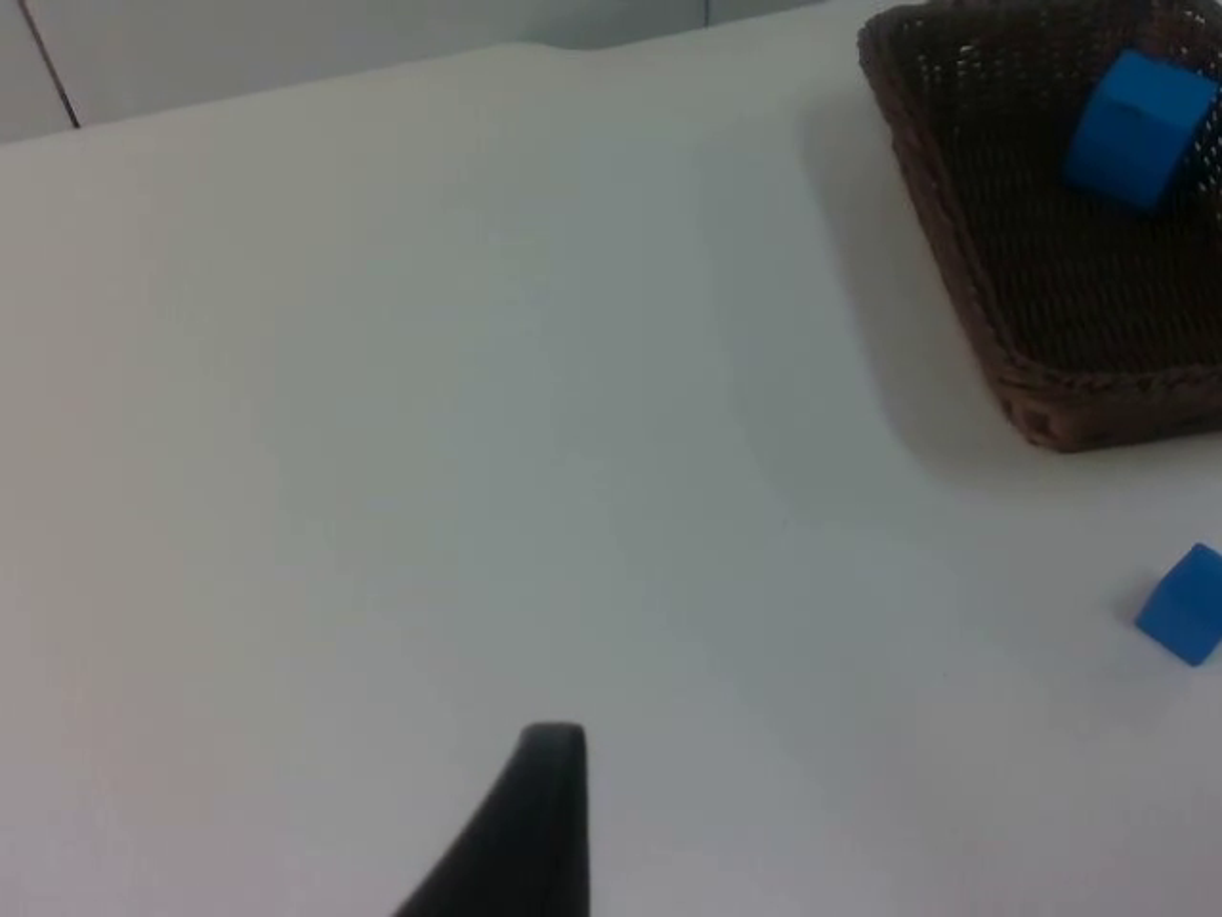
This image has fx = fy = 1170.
What width must the gripper clear to close on the big blue cube at column 1142, row 115 in mm? Answer in JSON.
Answer:
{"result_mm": 48}
What's the range from the camera to the basket in mm? Answer in JSON.
Answer:
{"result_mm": 553}
Please report the distance between the lens and the big blue cube at column 1142, row 115. In mm, please. Answer in JSON.
Answer:
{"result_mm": 557}
